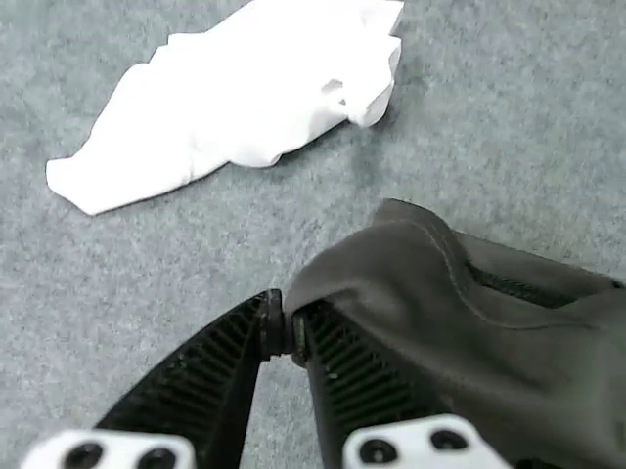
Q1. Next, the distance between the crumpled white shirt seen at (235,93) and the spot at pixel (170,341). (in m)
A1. 0.179 m

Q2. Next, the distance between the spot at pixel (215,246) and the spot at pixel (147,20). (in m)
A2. 0.181 m

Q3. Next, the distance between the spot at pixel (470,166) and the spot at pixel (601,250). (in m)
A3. 0.105 m

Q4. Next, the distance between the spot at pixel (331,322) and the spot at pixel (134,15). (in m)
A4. 0.322 m

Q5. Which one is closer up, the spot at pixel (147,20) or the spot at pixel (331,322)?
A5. the spot at pixel (331,322)

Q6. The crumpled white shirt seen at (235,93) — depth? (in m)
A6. 0.308 m

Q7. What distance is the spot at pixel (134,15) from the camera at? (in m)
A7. 0.340 m

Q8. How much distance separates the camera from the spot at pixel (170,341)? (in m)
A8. 0.314 m

